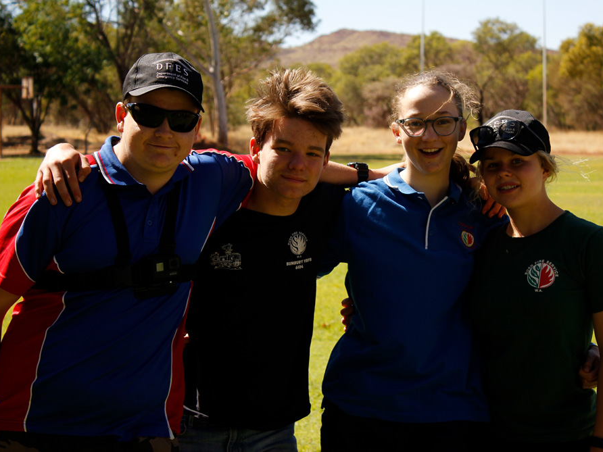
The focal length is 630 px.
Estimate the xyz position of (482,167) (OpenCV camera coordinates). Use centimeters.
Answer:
(89, -29, 310)

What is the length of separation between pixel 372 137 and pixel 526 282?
156 ft

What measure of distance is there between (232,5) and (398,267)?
39064mm

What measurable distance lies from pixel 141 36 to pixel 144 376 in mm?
40692

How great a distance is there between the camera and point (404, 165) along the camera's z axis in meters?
3.44

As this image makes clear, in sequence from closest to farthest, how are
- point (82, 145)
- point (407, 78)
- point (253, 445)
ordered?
point (253, 445) → point (407, 78) → point (82, 145)

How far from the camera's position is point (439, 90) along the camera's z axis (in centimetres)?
324

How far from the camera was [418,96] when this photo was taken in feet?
10.6

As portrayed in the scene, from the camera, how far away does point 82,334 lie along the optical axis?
246 centimetres

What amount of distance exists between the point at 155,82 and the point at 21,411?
1.40 meters

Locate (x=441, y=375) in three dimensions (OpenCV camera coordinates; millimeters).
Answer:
(632, 680, 2854)

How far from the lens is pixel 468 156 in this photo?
3501 millimetres

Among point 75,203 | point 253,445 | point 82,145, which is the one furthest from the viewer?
point 82,145

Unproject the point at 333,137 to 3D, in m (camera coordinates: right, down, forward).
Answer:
(0.16, -0.45, 3.22)

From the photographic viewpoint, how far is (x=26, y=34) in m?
37.7

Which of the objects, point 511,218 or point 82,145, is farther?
point 82,145

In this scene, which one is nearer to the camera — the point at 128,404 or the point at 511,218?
the point at 128,404

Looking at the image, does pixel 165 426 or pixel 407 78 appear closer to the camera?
pixel 165 426

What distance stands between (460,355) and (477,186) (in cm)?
89

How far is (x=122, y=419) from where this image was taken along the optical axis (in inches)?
98.8

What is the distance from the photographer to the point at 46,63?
3834cm

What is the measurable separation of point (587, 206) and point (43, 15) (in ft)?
107

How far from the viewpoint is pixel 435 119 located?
3.15 metres
